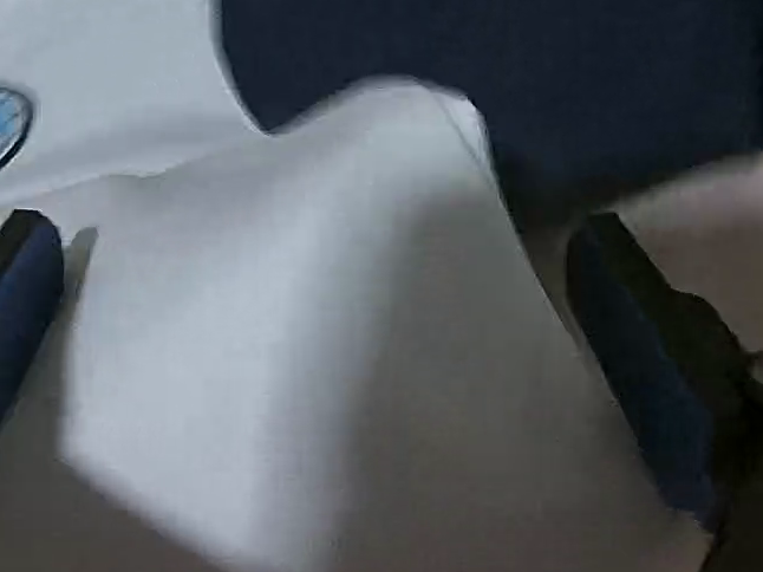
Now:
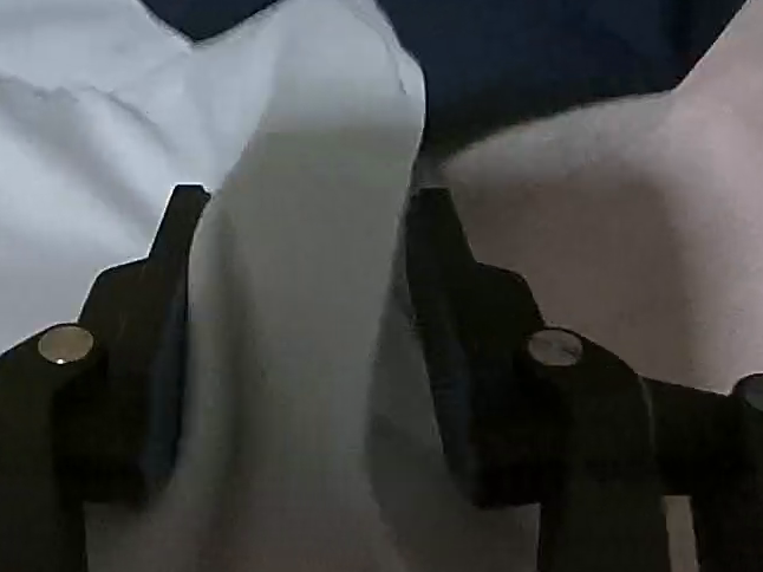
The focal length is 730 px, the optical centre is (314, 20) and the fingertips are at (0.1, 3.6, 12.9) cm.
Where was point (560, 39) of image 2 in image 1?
[657, 103]
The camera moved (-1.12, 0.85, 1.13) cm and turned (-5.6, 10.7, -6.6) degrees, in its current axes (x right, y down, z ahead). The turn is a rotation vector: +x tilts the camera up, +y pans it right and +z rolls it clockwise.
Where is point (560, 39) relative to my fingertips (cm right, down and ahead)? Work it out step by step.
In image 1: (657, 103)
Lens distortion: too large to triangulate
Depth ≈ 16.5 cm
Right of the camera ≈ 5.8 cm
Down from the camera ≈ 0.4 cm
Offset = (right, down, depth) − fingertips = (5.8, 0.4, 16.5) − (0.1, 3.6, 12.9) = (5.7, -3.2, 3.6) cm
Between the fingers? no
